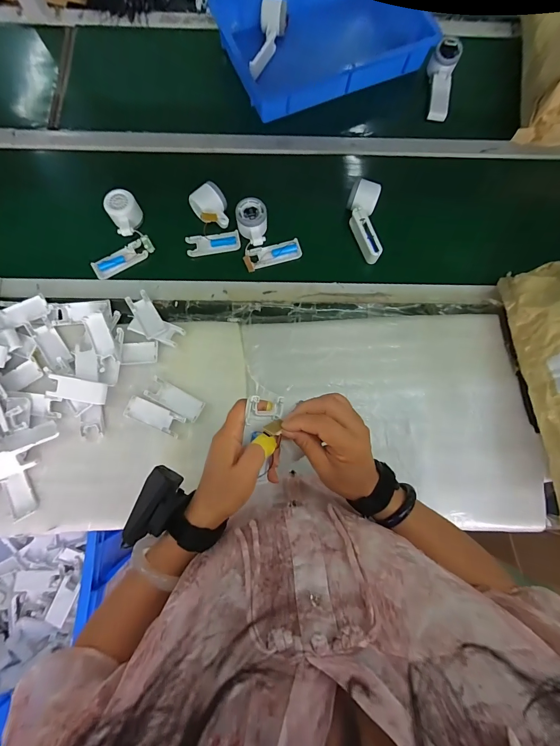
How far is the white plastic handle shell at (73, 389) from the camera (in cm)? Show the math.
Opposite edges: (45, 391), (105, 401)
Real size ≈ 10.6 cm
Size in pixels = √((105 - 45)² + (401 - 391)²) = 61 px
Focal length ≈ 330 px
Distance from the camera = focal length × real size / size in pixels = 330 × 10.6 / 61 = 57.3 cm
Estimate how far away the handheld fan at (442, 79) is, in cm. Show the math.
Opposite edges: (450, 36), (430, 121)
Real size ≈ 19.0 cm
Size in pixels = √((450 - 430)² + (121 - 36)²) = 87 px
Distance from the camera = focal length × real size / size in pixels = 330 × 19.0 / 87 = 72.1 cm
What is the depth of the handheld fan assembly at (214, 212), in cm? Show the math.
Opposite edges: (209, 181), (209, 255)
Real size ≈ 14.7 cm
Size in pixels = 255 - 181 = 74 px
Distance from the camera = focal length × real size / size in pixels = 330 × 14.7 / 74 = 65.6 cm
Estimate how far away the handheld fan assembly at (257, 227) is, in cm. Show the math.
Opposite edges: (252, 197), (272, 266)
Real size ≈ 13.9 cm
Size in pixels = √((272 - 252)² + (266 - 197)²) = 72 px
Distance from the camera = focal length × real size / size in pixels = 330 × 13.9 / 72 = 63.7 cm
